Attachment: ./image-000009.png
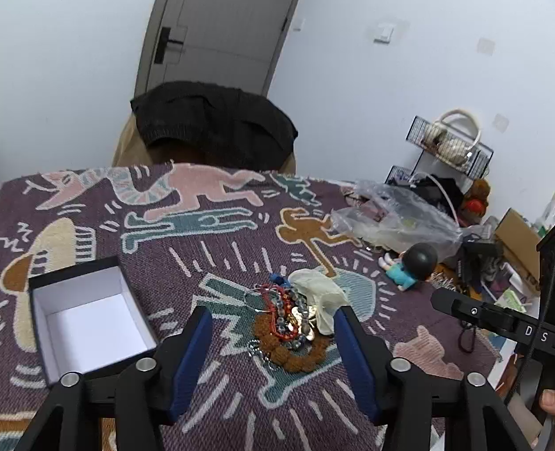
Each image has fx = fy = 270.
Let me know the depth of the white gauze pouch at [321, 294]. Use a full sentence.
The distance from the camera to the white gauze pouch at [321, 294] is 29.7 centimeters.
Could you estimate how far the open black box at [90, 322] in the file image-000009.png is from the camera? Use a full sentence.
The open black box at [90, 322] in the file image-000009.png is at a depth of 21.9 centimeters.
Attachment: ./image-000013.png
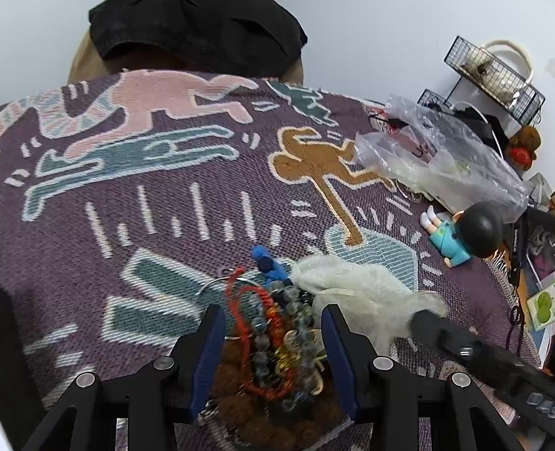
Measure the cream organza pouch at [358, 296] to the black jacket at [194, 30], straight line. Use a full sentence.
The vector from the cream organza pouch at [358, 296] to the black jacket at [194, 30] has a length of 56.5 centimeters.
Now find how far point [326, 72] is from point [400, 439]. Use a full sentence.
The vector from point [400, 439] to point [326, 72] has a length of 128.7 centimeters.
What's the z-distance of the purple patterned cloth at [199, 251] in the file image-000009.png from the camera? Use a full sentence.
Looking through the camera, the purple patterned cloth at [199, 251] in the file image-000009.png is about 36.7 centimeters away.
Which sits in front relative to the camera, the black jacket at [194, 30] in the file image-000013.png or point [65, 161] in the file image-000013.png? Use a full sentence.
In the depth comparison of the black jacket at [194, 30] in the file image-000013.png and point [65, 161] in the file image-000013.png, the closer one is point [65, 161] in the file image-000013.png.
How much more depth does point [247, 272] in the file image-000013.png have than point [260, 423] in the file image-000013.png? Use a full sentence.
The camera's distance to point [247, 272] in the file image-000013.png is greater than its distance to point [260, 423] in the file image-000013.png by 8.1 centimeters.
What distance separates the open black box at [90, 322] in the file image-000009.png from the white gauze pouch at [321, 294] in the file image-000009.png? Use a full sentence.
From the open black box at [90, 322] in the file image-000009.png to the white gauze pouch at [321, 294] in the file image-000009.png it is 25.5 centimeters.
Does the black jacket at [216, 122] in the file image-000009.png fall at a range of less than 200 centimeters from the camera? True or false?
True.
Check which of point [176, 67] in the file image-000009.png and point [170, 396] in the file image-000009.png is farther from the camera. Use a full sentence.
Out of point [176, 67] in the file image-000009.png and point [170, 396] in the file image-000009.png, the one further from the camera is point [176, 67] in the file image-000009.png.
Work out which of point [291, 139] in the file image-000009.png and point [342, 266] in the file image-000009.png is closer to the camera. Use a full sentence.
In the comparison between point [291, 139] in the file image-000009.png and point [342, 266] in the file image-000009.png, the closer to the camera is point [342, 266] in the file image-000009.png.
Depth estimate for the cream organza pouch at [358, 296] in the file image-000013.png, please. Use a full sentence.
The camera is separated from the cream organza pouch at [358, 296] in the file image-000013.png by 14.7 centimeters.
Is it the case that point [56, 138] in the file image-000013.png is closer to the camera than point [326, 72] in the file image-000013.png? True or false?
True.
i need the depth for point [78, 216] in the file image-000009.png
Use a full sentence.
In camera coordinates, point [78, 216] in the file image-000009.png has a depth of 34.1 centimeters.
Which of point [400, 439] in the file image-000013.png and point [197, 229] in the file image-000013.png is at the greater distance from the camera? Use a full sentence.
Between point [400, 439] in the file image-000013.png and point [197, 229] in the file image-000013.png, the one lying at greater depth is point [197, 229] in the file image-000013.png.
